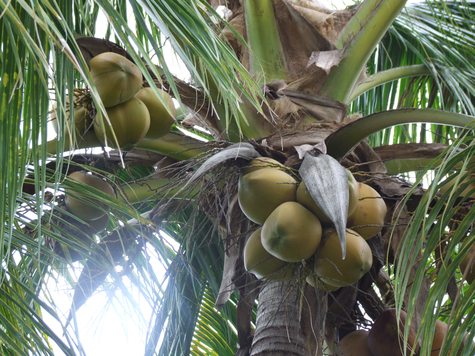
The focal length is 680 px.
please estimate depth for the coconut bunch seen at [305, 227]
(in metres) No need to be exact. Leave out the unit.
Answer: 2.1
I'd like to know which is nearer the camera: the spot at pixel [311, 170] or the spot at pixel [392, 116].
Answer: spot at pixel [311, 170]
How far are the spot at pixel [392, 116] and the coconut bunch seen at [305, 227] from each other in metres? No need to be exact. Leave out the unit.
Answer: 0.7
